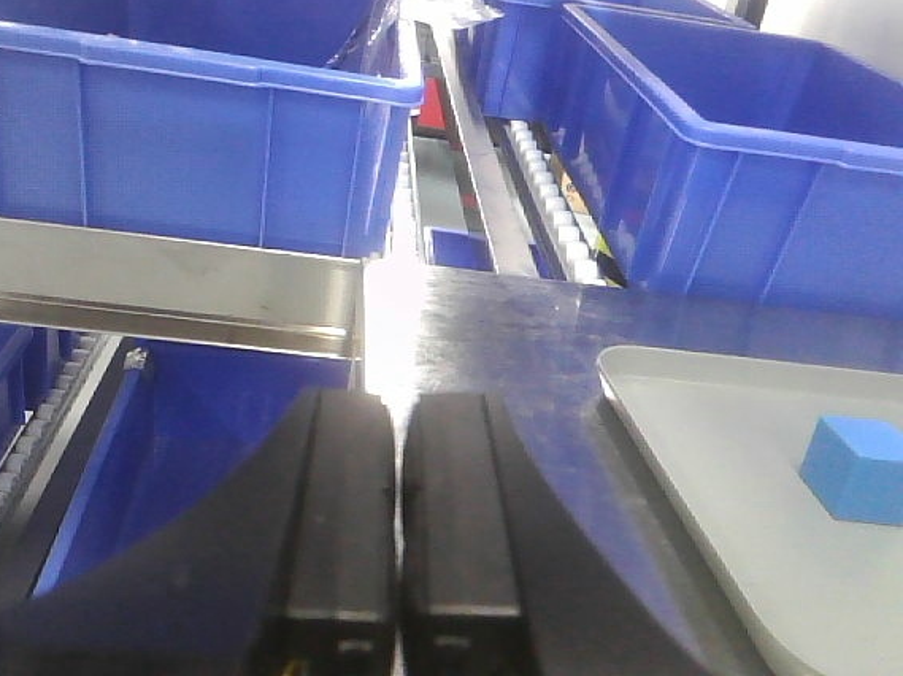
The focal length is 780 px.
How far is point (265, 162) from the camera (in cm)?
58.4
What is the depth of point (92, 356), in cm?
136.8
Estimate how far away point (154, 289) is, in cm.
63.0
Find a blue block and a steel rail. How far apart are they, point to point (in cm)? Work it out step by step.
Blue block: pixel (853, 470), depth ≈ 35.2 cm
Steel rail: pixel (127, 281), depth ≈ 62.6 cm
Difference across the image ≈ 41.6 cm
Depth difference = 62.6 - 35.2 = 27.4 cm
Distance = √(difference across the image² + depth difference²) = √(41.6² + 27.4²) = 49.8 cm
